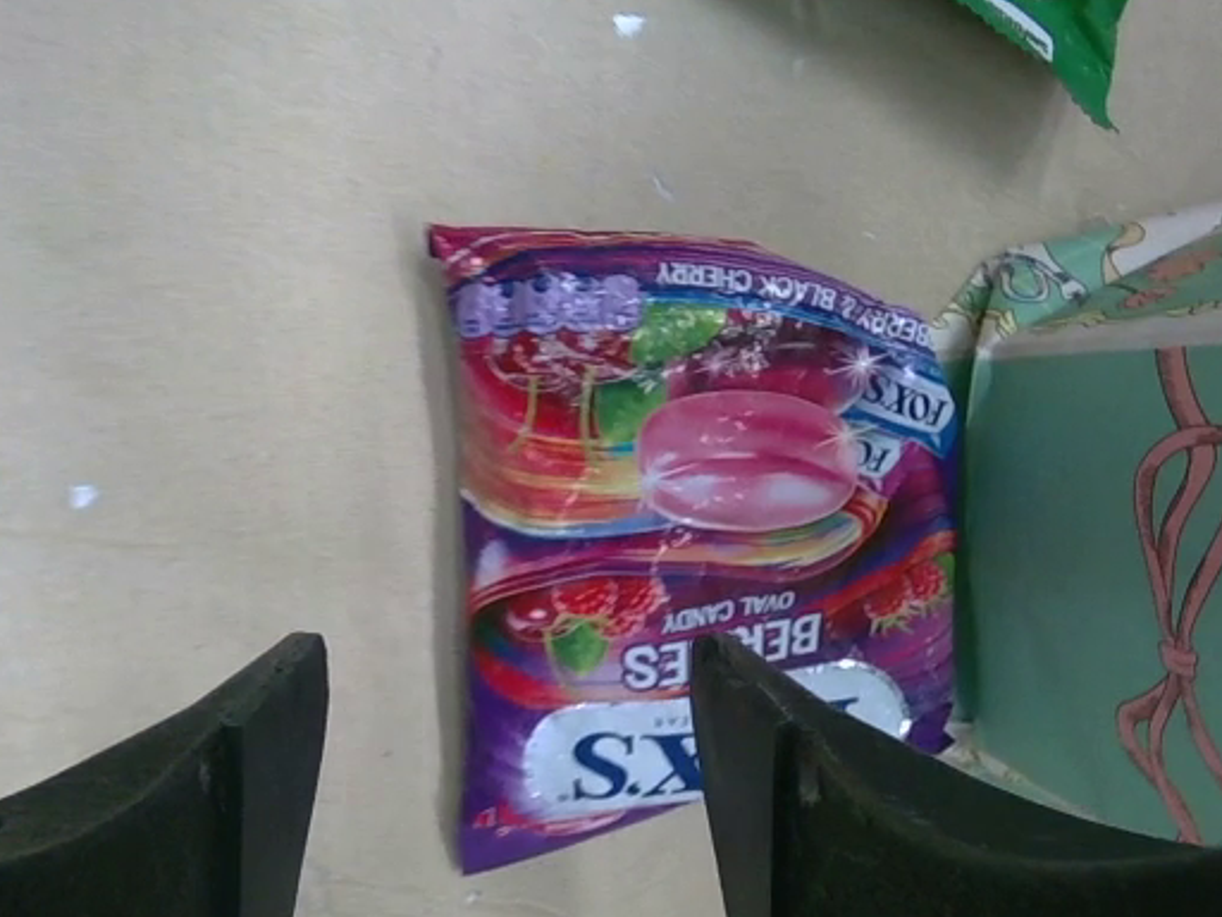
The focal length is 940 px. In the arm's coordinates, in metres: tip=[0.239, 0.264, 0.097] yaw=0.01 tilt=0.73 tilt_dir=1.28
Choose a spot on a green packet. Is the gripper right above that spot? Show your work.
Green packet: pixel (1063, 10)
Where the gripper would land: (421, 546)
Gap right in the picture ≈ 0.157 m
Gap up in the picture ≈ 0.127 m
Picture right, in the arm's axes = (cos(yaw), sin(yaw)) = (cos(0.01), sin(0.01)) = (1.000, 0.010)
Picture up, in the arm's axes = (-sin(yaw), cos(yaw)) = (-0.010, 1.000)
Move = gap right × picture right + gap up × picture up = 0.157 × (1.000, 0.010) + 0.127 × (-0.010, 1.000) = (0.156, 0.129) m
Goal = tip + move = (0.239, 0.264) + (0.156, 0.129) = (0.395, 0.393) m
Length of the move = √(0.156² + 0.129²) = 0.202 m
Lined up (within 0.02 m)? 0.202 ≥ 0.02, so no
